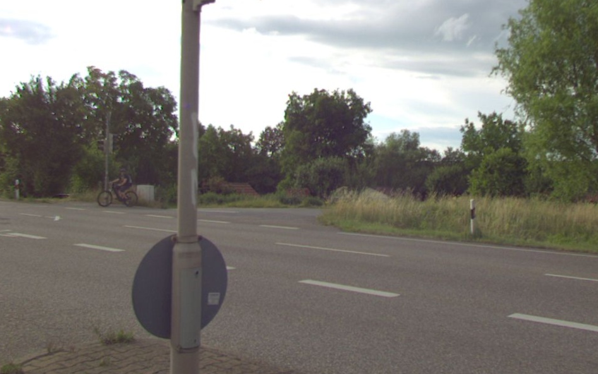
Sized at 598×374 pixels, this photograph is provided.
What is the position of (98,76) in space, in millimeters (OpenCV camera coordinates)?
(-19164, -10372, 60397)

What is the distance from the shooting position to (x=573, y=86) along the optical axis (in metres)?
20.0

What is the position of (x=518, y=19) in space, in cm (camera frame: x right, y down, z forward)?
(665, -492, 1867)

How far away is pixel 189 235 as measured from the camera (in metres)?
15.8

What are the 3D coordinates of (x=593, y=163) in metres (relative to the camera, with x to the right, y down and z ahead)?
(8.43, -0.66, 17.81)

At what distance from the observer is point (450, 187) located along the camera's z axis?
41310 mm

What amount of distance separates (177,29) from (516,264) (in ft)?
30.3

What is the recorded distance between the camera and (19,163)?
4022 centimetres

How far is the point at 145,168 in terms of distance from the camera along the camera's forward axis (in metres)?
52.4

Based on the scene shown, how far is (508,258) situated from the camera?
40.0 ft

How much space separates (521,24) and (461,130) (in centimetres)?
5500

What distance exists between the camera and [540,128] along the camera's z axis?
60.6 ft

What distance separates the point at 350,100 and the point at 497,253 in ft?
191

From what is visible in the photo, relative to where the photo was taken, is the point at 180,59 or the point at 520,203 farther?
the point at 520,203

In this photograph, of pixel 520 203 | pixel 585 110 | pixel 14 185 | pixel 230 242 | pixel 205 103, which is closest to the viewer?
pixel 205 103

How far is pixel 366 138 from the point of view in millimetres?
68946

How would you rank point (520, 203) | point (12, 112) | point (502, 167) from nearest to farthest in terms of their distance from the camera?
point (520, 203), point (12, 112), point (502, 167)

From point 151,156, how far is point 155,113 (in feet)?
15.5

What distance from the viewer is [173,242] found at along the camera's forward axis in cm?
1397

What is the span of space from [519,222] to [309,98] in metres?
49.5

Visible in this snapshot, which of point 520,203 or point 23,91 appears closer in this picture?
point 520,203

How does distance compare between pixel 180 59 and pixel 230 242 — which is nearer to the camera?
pixel 180 59

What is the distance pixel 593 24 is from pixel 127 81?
49.1 metres
